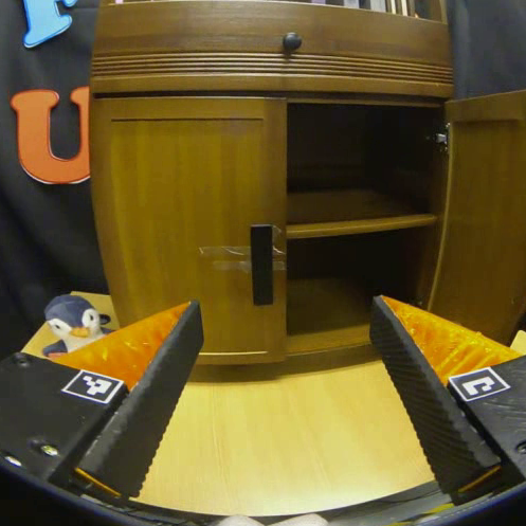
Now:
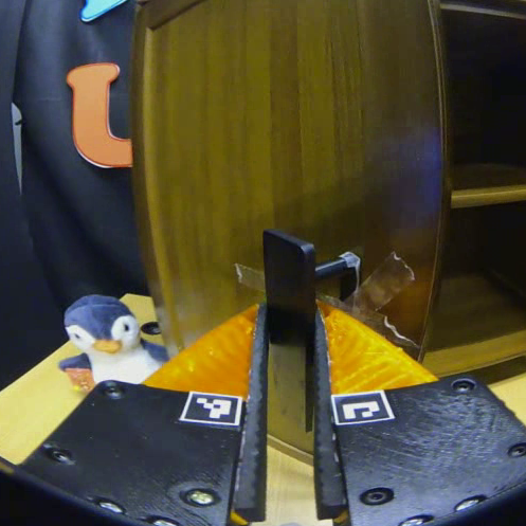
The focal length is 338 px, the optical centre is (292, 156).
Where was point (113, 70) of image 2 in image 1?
[53, 97]
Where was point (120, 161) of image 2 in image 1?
[60, 178]
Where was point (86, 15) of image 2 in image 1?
[28, 41]
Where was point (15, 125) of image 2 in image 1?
out of view
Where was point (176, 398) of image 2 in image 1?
on the gripper
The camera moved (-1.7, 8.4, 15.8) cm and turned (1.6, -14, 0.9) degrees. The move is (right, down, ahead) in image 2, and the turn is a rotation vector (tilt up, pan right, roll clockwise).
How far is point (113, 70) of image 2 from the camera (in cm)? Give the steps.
Same point in image 1: (53, 97)
Lens distortion: too large to triangulate
Estimated depth ≈ 69.9 cm
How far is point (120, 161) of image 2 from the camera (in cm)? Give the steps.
Same point in image 1: (60, 178)
Lens distortion: too large to triangulate
Estimated depth ≈ 71.3 cm
